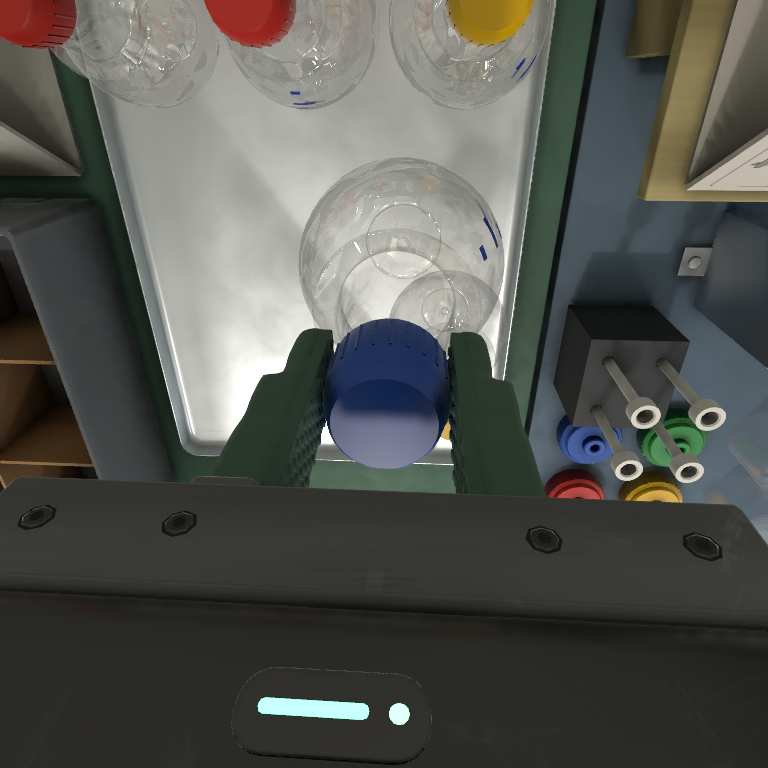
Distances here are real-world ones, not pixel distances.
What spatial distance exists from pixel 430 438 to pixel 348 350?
0.104 ft

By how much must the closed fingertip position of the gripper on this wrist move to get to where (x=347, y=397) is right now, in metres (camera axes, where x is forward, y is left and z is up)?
(-0.036, 0.011, -0.012)

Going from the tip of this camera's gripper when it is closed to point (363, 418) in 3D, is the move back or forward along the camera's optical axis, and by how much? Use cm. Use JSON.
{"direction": "back", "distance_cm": 3.3}

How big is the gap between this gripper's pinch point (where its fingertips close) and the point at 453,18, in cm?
15.3

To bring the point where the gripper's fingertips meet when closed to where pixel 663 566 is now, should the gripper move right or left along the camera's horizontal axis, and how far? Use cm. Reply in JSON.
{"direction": "right", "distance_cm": 3.3}

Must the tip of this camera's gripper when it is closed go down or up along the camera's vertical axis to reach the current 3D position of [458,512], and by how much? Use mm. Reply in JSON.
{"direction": "down", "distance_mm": 27}

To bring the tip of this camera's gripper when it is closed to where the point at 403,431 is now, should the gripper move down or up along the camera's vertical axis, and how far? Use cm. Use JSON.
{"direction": "down", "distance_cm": 2.0}

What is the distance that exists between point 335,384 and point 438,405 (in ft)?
0.088

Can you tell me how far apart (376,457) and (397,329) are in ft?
0.115

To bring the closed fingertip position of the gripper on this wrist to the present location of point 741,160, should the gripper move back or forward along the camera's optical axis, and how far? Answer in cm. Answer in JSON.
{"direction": "forward", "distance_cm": 9.1}

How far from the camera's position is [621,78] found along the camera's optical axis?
14.12 inches

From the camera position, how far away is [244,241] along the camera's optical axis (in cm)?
42.9

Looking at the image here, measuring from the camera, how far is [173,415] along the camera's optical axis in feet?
1.652

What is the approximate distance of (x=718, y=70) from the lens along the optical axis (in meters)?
0.268

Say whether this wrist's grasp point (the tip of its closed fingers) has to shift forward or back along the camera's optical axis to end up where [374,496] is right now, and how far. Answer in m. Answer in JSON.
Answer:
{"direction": "back", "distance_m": 0.087}

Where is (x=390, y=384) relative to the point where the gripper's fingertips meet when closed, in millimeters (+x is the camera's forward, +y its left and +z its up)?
(-38, 1, -8)

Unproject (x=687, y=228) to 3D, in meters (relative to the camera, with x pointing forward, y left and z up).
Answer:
(0.407, -0.240, 0.123)

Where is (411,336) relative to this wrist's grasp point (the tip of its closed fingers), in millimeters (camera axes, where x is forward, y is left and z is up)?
(-24, -5, 5)

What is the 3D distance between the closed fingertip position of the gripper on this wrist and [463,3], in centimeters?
14.9

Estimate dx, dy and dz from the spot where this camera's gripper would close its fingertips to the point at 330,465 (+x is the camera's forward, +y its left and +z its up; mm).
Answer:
(388, 60, -96)
